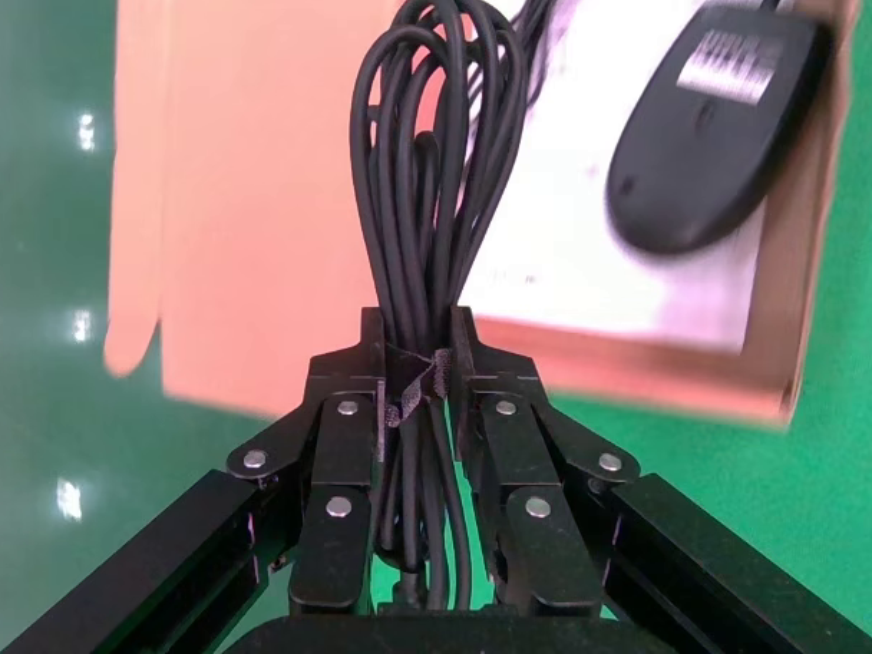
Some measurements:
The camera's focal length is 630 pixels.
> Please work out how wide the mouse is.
My estimate is 6.0 centimetres.
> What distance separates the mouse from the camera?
Somewhere near 24.2 centimetres.
